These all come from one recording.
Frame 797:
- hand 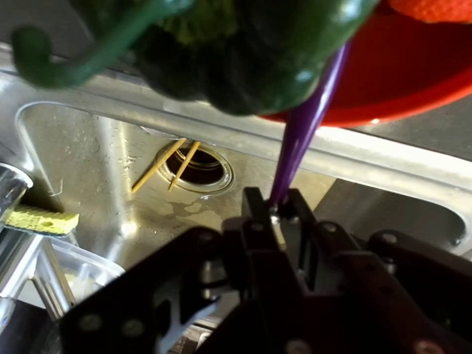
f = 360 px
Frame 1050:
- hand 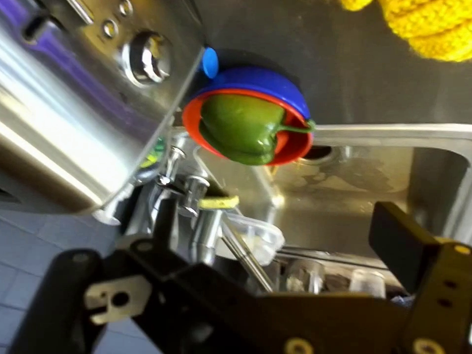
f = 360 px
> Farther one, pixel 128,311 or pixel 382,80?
pixel 382,80
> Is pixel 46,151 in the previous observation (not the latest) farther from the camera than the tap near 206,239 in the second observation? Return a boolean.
false
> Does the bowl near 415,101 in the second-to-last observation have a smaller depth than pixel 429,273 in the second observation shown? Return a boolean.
false
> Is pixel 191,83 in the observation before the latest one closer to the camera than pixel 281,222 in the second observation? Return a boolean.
true
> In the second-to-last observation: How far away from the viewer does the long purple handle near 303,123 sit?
13.2 centimeters
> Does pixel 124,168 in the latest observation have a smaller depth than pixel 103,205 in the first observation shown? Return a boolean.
true
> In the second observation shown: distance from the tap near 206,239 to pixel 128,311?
60.4 centimeters
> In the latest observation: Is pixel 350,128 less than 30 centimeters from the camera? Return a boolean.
false
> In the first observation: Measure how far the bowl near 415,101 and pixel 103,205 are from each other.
51.7 centimeters
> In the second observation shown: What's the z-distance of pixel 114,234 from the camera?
65.3 centimeters
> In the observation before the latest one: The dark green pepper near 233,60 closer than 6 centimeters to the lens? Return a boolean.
false
